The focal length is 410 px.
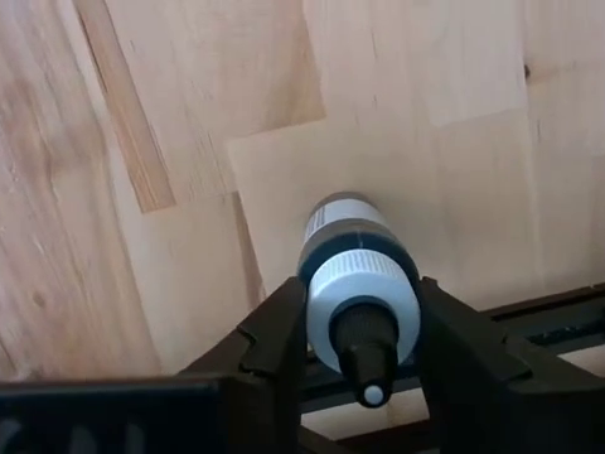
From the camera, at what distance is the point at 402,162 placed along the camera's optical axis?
0.177 metres

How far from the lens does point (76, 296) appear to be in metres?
0.190

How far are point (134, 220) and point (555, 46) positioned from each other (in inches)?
7.73

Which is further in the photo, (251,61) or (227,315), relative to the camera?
(227,315)

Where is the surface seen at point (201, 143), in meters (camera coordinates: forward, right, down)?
(0.175, -0.042, -0.035)

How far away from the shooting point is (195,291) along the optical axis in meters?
0.190

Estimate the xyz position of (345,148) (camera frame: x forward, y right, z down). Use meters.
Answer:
(0.176, 0.019, -0.034)

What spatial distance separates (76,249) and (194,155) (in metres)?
0.067

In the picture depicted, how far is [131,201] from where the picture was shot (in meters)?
0.180

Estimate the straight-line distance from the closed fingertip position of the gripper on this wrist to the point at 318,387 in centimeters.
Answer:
9.5

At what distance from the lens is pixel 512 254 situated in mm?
188

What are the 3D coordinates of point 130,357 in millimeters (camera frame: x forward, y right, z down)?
(197, -81, 61)

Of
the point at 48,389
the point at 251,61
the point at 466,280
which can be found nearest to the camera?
the point at 48,389

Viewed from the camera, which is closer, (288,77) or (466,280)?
(288,77)

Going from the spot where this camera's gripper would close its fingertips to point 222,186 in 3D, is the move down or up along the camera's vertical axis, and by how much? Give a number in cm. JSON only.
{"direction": "up", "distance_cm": 3.8}

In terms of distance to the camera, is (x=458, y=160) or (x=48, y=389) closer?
(x=48, y=389)

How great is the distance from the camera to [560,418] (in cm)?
4.8

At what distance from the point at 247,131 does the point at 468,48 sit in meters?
0.099

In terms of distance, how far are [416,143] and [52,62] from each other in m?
0.151

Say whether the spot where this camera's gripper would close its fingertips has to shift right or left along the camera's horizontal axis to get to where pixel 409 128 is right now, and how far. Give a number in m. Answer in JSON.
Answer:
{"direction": "right", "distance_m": 0.028}

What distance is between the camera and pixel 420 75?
16.9cm

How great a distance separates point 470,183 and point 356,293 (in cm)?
11.3

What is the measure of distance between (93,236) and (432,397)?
0.156 meters

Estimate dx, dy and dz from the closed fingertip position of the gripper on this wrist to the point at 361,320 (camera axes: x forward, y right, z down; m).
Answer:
(-0.020, -0.005, 0.000)

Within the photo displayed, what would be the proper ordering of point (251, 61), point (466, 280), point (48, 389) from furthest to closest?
1. point (466, 280)
2. point (251, 61)
3. point (48, 389)

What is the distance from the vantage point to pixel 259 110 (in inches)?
6.78

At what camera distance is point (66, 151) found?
0.576 ft
